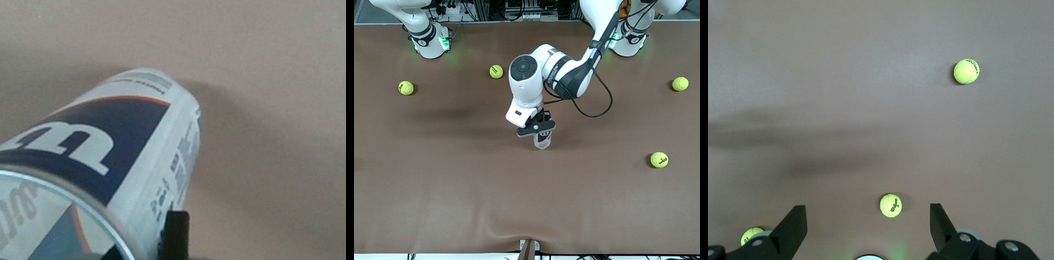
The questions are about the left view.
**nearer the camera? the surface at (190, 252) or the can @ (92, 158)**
The can @ (92, 158)

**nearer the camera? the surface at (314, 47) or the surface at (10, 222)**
The surface at (10, 222)

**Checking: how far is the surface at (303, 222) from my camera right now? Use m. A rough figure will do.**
0.36 m

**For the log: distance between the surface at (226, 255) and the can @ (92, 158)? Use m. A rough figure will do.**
0.25 m

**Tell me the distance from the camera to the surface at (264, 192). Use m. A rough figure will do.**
0.36 m

